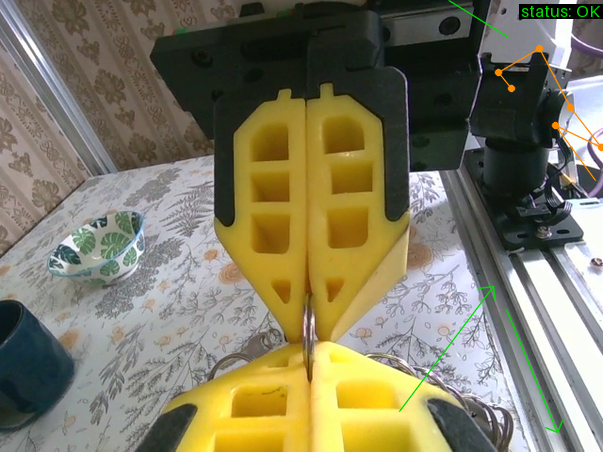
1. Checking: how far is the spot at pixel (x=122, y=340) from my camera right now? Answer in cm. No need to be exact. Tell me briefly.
Maybe 39 centimeters.
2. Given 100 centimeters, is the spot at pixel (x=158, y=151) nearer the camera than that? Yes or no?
yes
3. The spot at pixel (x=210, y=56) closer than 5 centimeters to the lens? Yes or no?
no
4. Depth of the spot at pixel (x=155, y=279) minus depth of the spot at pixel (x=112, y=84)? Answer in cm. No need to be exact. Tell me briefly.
Close to -27 centimeters.
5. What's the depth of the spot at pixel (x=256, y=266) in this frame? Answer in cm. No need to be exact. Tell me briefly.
The depth is 9 centimeters.
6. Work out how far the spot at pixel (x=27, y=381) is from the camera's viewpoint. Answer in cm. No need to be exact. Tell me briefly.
Maybe 31 centimeters.
